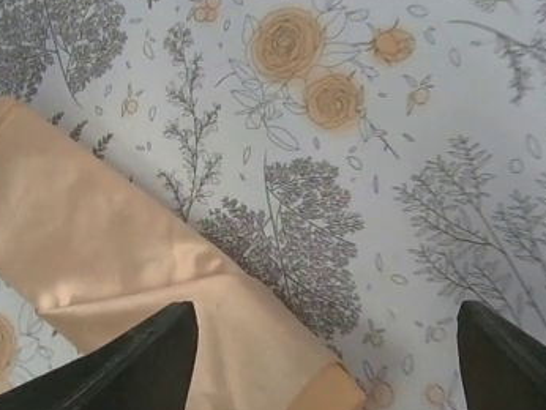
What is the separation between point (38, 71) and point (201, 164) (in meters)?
0.126

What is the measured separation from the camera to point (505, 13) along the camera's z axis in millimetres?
281

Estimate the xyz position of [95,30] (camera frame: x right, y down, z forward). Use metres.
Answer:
(-0.100, -0.099, 0.369)

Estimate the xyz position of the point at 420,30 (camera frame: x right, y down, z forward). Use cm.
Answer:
(7.1, -8.3, 29.5)

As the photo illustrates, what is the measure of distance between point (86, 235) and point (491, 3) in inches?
8.98

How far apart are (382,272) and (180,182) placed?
11.8cm

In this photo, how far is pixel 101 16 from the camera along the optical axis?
36.9 cm

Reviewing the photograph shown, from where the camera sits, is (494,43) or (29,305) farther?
(29,305)

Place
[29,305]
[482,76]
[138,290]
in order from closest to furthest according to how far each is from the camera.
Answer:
[482,76] < [138,290] < [29,305]

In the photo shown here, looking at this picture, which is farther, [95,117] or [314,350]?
[95,117]

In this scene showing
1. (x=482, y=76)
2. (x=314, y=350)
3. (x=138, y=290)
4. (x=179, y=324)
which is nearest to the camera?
(x=179, y=324)

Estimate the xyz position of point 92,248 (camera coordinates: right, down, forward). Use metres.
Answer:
(-0.090, 0.022, 0.320)

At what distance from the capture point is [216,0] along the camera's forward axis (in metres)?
0.341

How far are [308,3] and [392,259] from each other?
0.138 meters

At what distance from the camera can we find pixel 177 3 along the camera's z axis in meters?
0.351

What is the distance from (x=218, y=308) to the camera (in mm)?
284

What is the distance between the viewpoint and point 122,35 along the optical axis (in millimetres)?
361

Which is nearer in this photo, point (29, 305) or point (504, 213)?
point (504, 213)

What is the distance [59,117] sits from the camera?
14.54 inches

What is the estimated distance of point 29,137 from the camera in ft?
1.093

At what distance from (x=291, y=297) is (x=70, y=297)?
11.2 cm

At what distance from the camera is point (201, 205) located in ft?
1.065

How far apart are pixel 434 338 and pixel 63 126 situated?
9.36 inches
